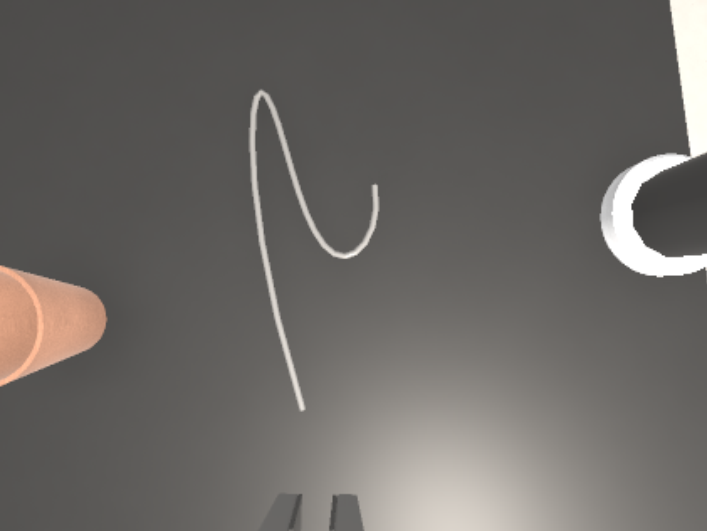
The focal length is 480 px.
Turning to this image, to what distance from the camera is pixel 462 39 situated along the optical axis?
379 mm

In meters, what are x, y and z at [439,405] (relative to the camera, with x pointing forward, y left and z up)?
(0.358, -0.065, -0.107)

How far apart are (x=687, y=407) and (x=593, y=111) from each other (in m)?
0.24

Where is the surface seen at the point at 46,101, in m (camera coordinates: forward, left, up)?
(0.376, 0.238, 0.126)

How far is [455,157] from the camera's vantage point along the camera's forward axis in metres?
0.37

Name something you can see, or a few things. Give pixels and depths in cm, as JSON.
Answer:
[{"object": "cup", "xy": [4, 325], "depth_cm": 32.8}]

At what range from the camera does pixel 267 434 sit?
0.36m

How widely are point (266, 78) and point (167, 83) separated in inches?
3.03

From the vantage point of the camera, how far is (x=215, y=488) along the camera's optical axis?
35.4cm

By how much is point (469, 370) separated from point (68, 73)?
1.264 ft

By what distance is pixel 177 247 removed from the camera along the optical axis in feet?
1.20

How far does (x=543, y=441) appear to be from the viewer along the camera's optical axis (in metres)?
0.36

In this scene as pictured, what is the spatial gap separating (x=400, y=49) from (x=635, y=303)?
26.7 centimetres

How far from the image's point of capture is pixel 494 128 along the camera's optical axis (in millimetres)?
373

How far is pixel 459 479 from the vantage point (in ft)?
1.16
